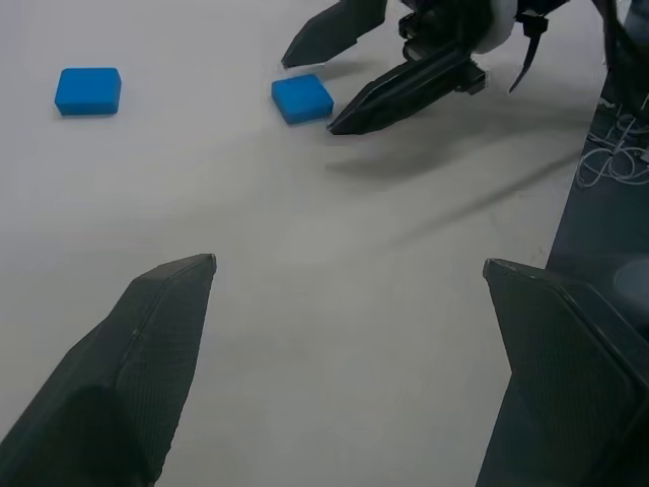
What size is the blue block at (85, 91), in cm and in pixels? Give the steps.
Real size ≈ 3.3 cm
Edges: (57, 91), (120, 91)
Size in the image = 120 - 57 = 63 px
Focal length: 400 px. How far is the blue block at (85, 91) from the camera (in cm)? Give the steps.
Distance from the camera = focal length × real size / size in the image = 400 × 3.3 / 63 = 21.0 cm
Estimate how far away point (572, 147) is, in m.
0.257
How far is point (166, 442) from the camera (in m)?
0.071
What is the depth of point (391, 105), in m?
0.208
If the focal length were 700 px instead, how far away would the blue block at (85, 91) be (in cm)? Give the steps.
Distance from the camera = focal length × real size / size in the image = 700 × 3.3 / 63 = 36.7 cm
